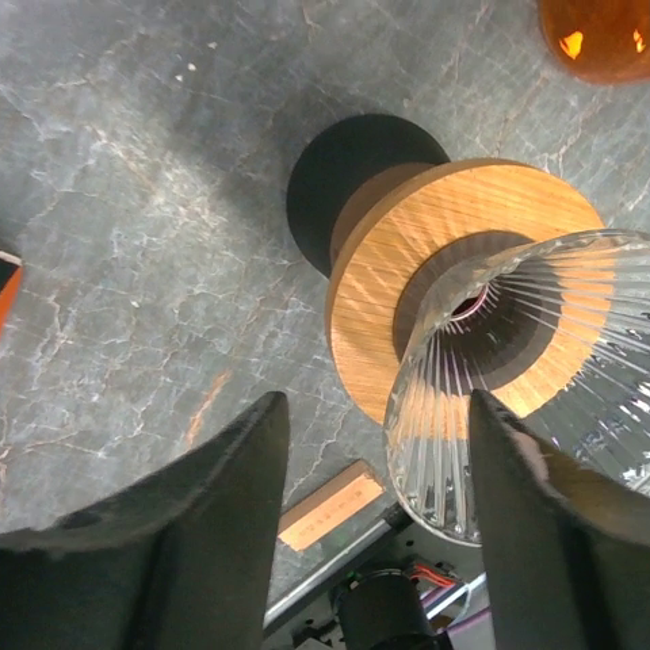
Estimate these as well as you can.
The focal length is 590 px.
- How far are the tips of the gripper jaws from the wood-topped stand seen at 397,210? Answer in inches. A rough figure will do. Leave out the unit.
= 2
